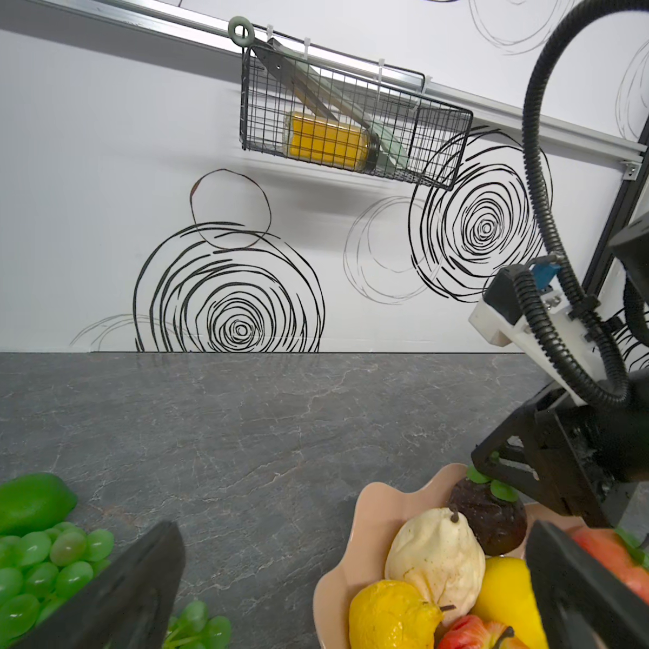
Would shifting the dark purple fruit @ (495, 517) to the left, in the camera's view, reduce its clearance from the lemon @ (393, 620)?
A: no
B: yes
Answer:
B
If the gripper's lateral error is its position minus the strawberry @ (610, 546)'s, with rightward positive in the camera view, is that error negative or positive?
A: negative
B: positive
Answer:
A
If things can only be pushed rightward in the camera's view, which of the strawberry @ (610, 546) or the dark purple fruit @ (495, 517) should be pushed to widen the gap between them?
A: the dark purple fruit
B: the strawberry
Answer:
B
